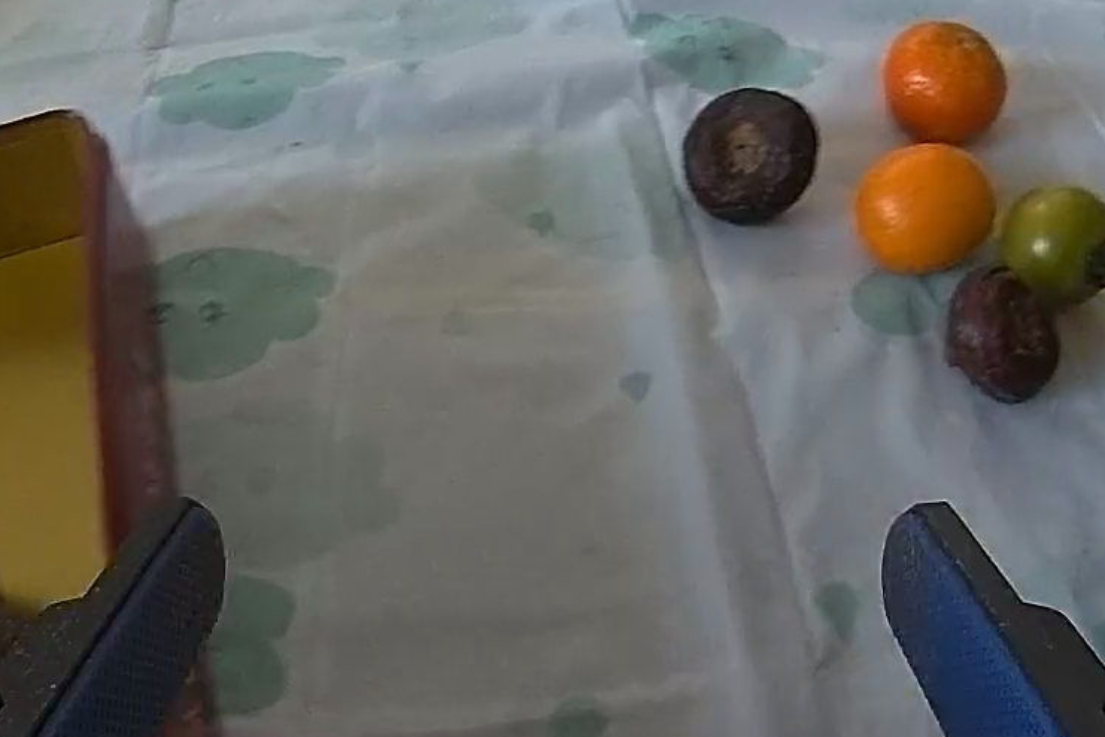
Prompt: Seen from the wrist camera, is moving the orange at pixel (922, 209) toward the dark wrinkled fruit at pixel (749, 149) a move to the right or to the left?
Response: left

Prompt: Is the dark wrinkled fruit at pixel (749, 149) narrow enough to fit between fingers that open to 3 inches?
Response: yep

